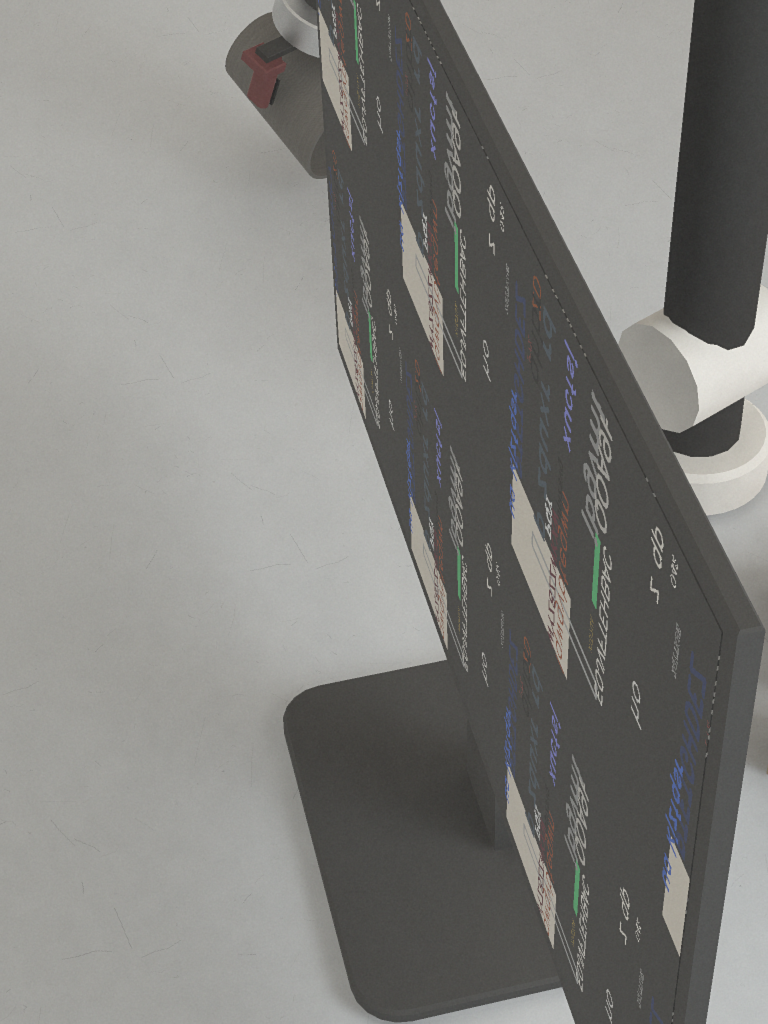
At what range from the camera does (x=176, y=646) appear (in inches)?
45.40

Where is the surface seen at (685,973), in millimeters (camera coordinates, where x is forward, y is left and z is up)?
(650, -100, -153)

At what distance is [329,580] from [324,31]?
1.107 ft

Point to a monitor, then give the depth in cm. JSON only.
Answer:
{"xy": [518, 586], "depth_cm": 79.6}

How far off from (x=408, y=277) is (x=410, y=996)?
0.352 metres

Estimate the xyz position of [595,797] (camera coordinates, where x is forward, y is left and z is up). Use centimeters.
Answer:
(73.0, -7.9, -10.6)

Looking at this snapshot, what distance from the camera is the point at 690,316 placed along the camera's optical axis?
113.3cm

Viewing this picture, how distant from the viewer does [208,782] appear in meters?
1.080

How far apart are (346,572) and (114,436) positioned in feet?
0.660

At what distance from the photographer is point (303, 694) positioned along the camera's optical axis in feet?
3.642

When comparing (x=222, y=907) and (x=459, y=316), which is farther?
(x=222, y=907)

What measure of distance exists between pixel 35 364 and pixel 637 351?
1.400ft

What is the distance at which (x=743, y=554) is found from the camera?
1.192 m

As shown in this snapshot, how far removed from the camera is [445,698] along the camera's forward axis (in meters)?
1.105

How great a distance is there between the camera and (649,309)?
136.6 centimetres

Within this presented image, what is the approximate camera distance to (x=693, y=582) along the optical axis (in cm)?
55.8

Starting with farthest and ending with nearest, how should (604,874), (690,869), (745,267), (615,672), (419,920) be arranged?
(745,267)
(419,920)
(604,874)
(615,672)
(690,869)

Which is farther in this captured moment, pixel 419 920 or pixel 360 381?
pixel 360 381
